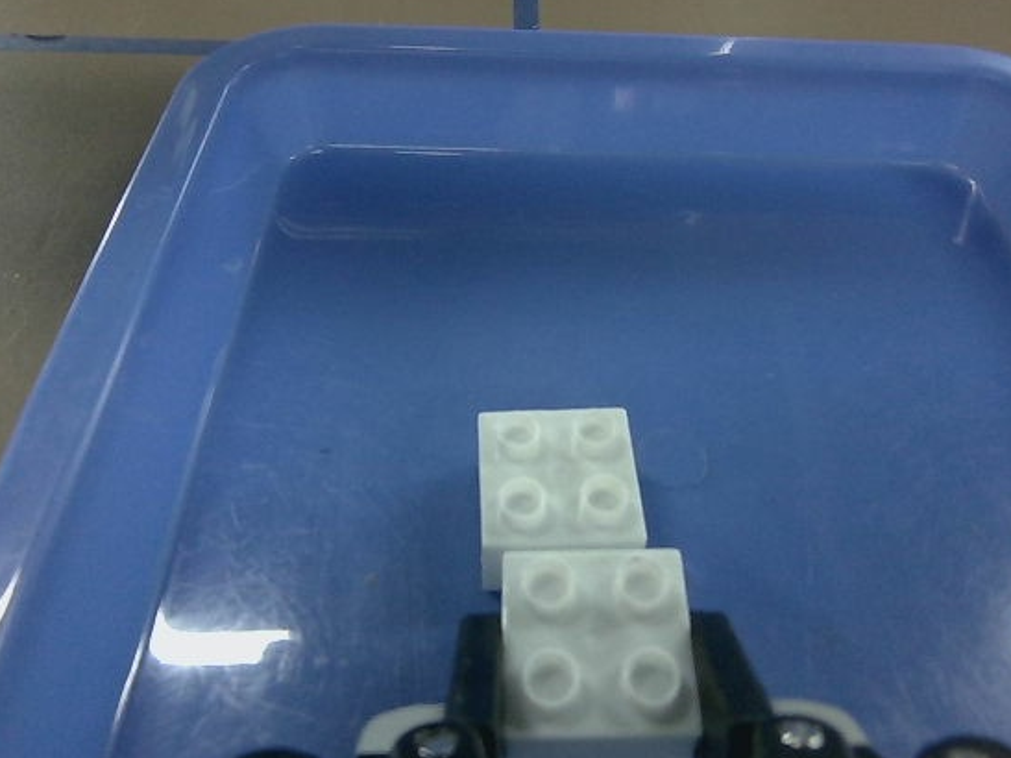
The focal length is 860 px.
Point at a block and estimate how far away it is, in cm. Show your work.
Location: (597, 672)
Opposite edges: (504, 660), (692, 657)
Size in the image = √((692 - 504)² + (660 - 657)²) = 188 px
Actual size ≈ 3.1 cm
Depth = focal length × actual size / size in the image = 860 × 3.1 / 188 = 14.2 cm
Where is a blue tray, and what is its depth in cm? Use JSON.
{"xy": [828, 257], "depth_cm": 24.6}
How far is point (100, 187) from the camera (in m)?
0.26
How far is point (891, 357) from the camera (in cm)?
22.2
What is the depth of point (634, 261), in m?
0.24
